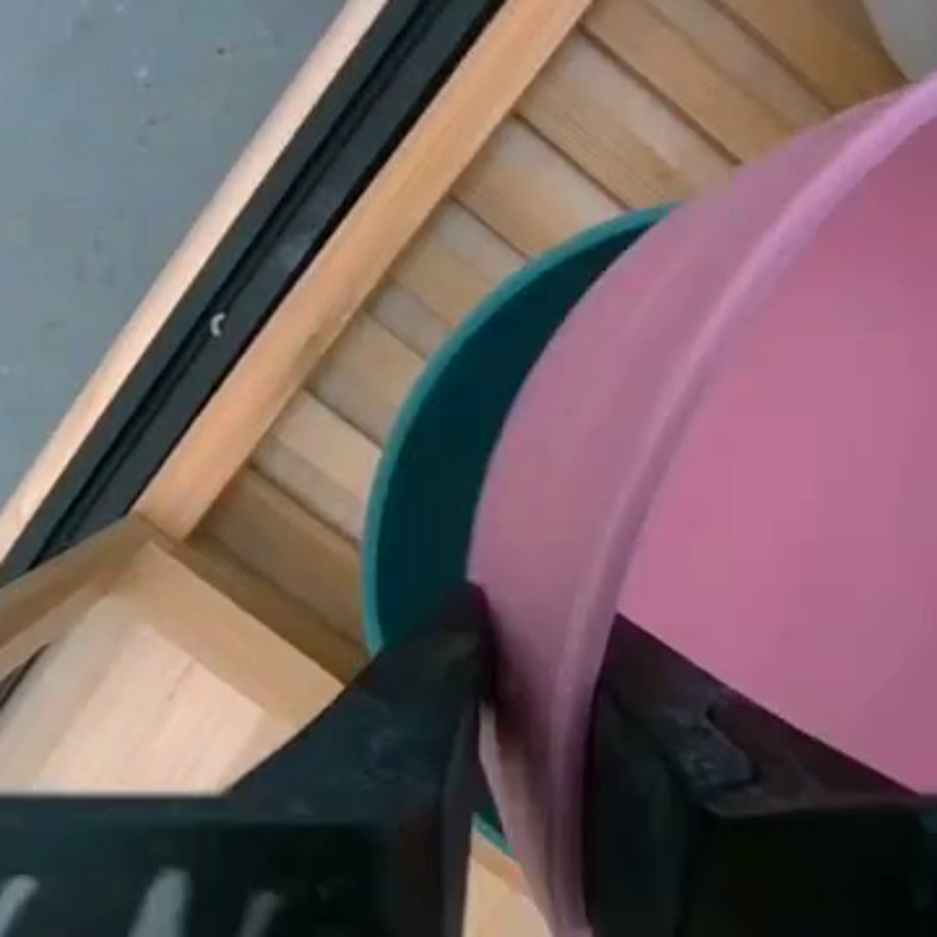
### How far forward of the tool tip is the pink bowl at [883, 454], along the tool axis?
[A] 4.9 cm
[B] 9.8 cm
A

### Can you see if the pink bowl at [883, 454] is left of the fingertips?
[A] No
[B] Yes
A

